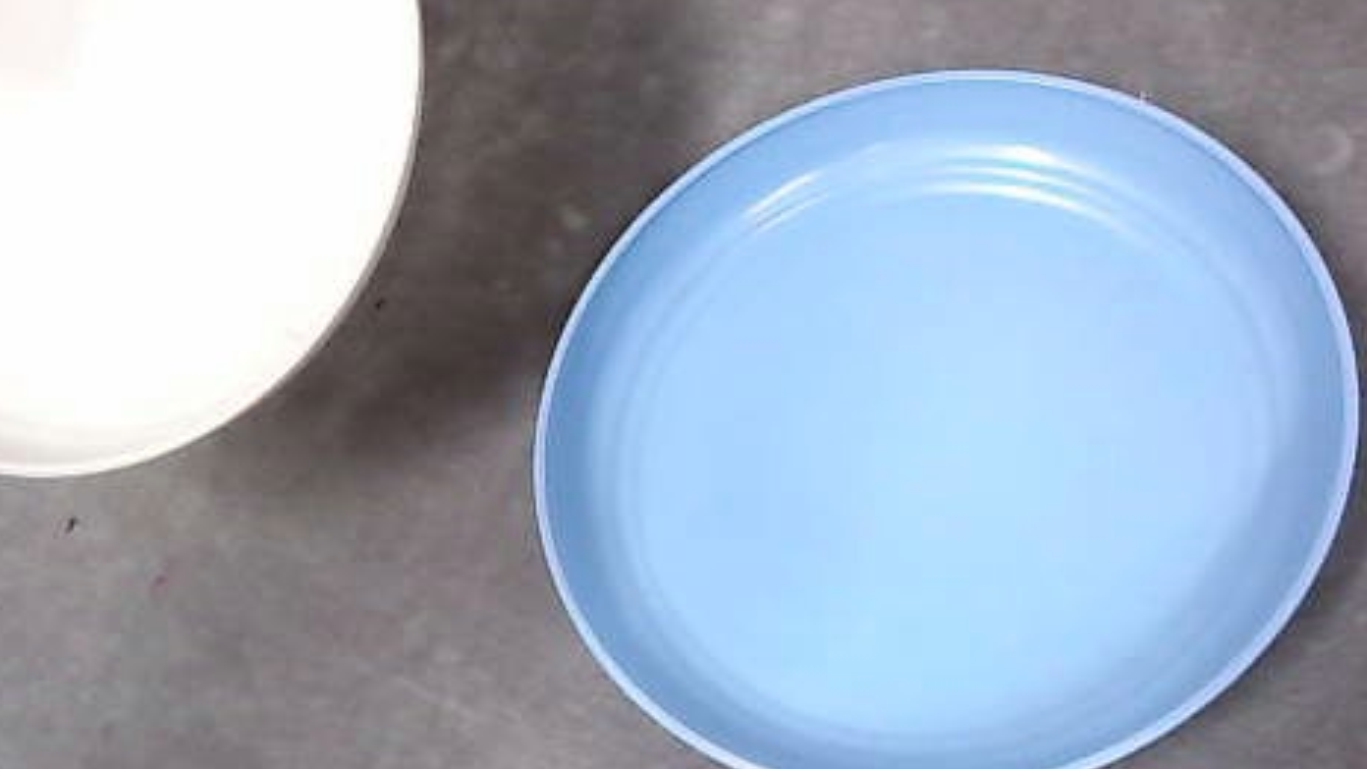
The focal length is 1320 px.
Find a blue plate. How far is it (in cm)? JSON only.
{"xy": [950, 443], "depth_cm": 34.7}
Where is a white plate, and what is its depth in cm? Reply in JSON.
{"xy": [66, 160], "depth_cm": 36.5}
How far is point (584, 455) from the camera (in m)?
0.37
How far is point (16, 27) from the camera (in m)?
0.36
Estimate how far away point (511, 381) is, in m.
0.40
